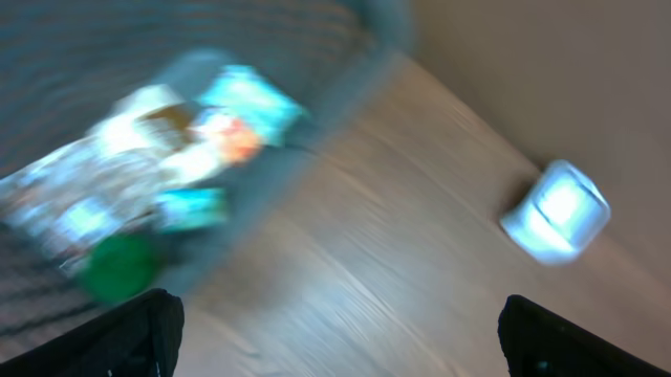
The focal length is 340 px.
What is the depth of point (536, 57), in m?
0.498
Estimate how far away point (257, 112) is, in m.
0.478
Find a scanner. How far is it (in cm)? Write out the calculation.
Pixel: (555, 209)
Opposite edges: (527, 251), (590, 180)
Apparent size = √((590 - 527)² + (251 - 180)²) = 95 px
Actual size ≈ 14.8 cm
Depth = focal length × actual size / apparent size = 340 × 14.8 / 95 = 53.0 cm
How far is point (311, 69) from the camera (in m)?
0.466
